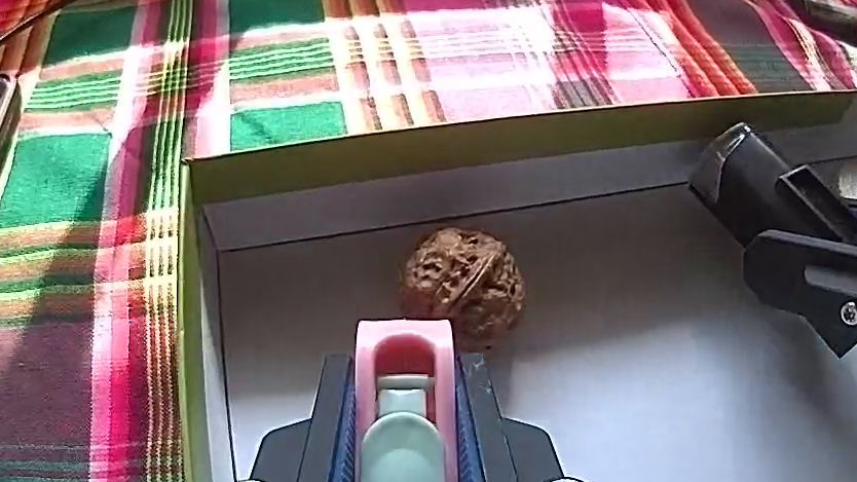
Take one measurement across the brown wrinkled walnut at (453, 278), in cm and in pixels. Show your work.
True span ≈ 2.8 cm
Endpoints: (410, 252), (519, 318)
Apparent span = √((519 - 410)² + (318 - 252)²) = 127 px
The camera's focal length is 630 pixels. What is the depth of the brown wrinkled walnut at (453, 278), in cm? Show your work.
Depth = focal length · true span / apparent span = 630 · 2.8 / 127 = 13.9 cm
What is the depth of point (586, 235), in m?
0.166
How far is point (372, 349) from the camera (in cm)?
11.7
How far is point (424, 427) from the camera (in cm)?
10.5
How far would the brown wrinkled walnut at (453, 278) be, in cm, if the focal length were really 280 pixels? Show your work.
Depth = focal length · true span / apparent span = 280 · 2.8 / 127 = 6.2 cm
